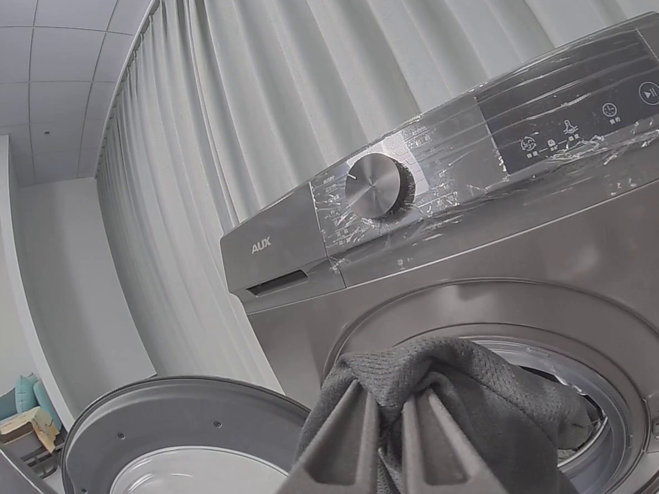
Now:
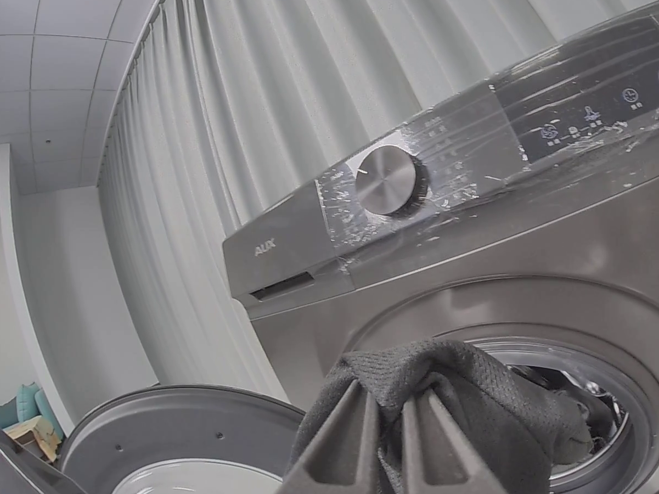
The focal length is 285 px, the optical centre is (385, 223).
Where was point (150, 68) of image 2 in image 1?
[149, 61]
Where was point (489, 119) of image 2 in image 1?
[472, 130]
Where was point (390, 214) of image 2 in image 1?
[377, 218]
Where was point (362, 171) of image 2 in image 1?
[352, 176]
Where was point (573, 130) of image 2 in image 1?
[551, 143]
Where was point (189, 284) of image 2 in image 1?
[187, 277]
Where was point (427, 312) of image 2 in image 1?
[413, 310]
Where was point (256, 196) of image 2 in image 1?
[254, 194]
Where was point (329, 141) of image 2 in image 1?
[327, 139]
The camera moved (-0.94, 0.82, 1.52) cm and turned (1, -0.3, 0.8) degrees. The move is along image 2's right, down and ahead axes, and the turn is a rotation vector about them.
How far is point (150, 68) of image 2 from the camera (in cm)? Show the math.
Match in image 1: (149, 61)
Lens distortion: too large to triangulate
Depth ~ 160.0 cm
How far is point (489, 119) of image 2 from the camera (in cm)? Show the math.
Match in image 1: (472, 130)
Lens distortion: too large to triangulate
Depth ~ 21.0 cm
